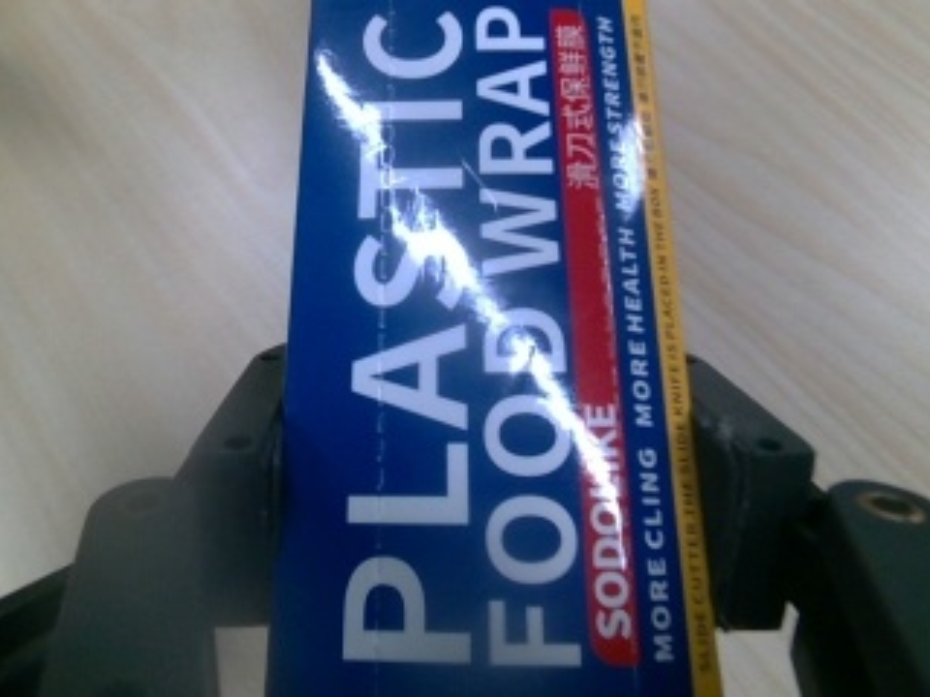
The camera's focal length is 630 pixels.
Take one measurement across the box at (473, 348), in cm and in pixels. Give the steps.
Actual span ≈ 4.4 cm
Endpoints: (289, 348), (681, 348)
Apparent span = 681 − 289 = 392 px
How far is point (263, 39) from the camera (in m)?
0.23
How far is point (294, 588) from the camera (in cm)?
6.5
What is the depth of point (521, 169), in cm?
7.4
